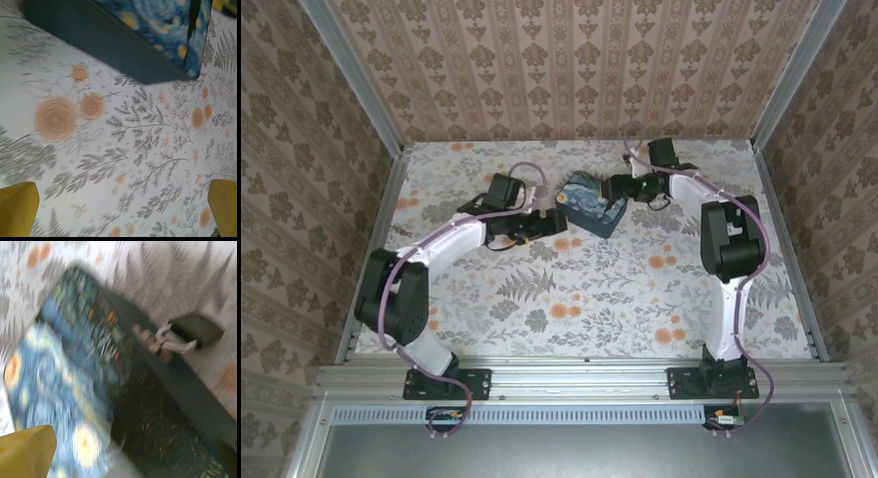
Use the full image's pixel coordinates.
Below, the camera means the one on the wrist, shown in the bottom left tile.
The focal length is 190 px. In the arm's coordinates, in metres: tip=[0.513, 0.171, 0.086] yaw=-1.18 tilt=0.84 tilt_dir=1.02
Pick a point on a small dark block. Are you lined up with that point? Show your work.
Small dark block: at (197, 330)
Spot straight below the gripper: (193, 419)
Offset right in the image ≈ 0.017 m
Offset up in the image ≈ 0.062 m
Image right, in the arm's axes = (cos(yaw), sin(yaw)) = (cos(-1.18), sin(-1.18)) = (0.381, -0.925)
Image up, in the arm's axes = (-sin(yaw), cos(yaw)) = (0.925, 0.381)
Move = offset right × image right + offset up × image up = 0.017 × (0.381, -0.925) + 0.062 × (0.925, 0.381) = (0.064, 0.008) m
Goal = tip + move = (0.513, 0.171) + (0.064, 0.008) = (0.577, 0.179) m
Distance to move = √(0.064² + 0.008²) = 0.064 m
Lined up (within 0.02 m)? 0.064 ≥ 0.02, so no
